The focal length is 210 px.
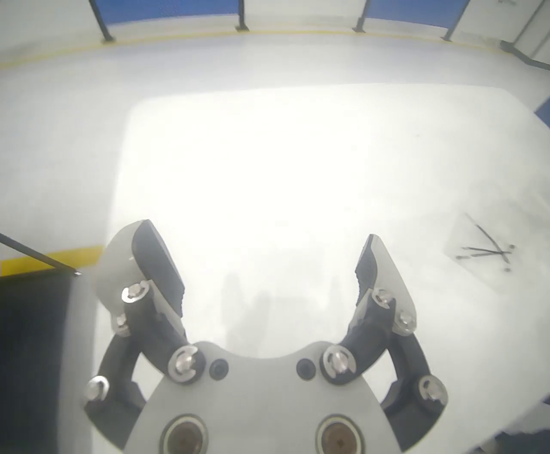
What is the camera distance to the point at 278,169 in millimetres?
321

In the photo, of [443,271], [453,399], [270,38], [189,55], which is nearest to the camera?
[453,399]

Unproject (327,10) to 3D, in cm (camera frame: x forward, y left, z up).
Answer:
(221.6, -70.2, 252.5)

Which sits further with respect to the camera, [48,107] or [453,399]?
[48,107]

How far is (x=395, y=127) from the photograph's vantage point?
0.38m

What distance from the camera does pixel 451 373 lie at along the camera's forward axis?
0.20m

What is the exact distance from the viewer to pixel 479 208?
304 mm

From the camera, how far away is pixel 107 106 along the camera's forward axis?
1451 millimetres

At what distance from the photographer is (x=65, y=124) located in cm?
133.6

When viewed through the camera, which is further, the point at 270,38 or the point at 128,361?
the point at 270,38

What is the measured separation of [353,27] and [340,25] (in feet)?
0.64

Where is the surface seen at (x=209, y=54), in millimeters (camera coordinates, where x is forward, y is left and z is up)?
(1871, 545, 1628)

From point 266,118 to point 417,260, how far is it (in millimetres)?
333

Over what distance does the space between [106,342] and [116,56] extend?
268.7 centimetres

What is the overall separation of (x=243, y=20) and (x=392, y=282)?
3.09 m

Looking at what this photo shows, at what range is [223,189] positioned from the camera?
0.30 meters

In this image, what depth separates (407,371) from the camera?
0.222 ft
